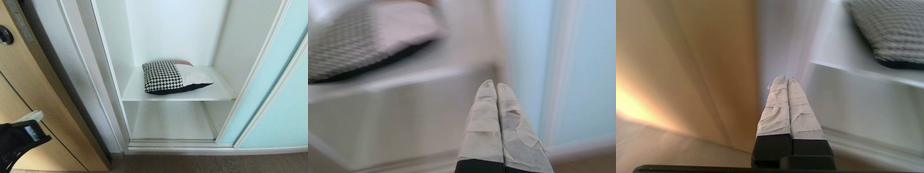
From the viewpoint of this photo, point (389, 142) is 40.9 inches away.
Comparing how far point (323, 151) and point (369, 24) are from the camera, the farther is point (323, 151).
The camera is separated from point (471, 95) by 45.6 inches.
